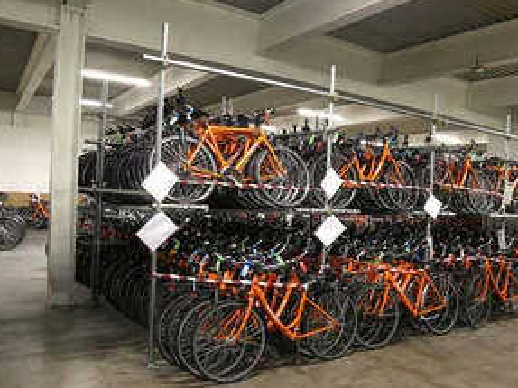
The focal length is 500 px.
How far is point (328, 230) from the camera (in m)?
4.234
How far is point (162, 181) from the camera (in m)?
3.520
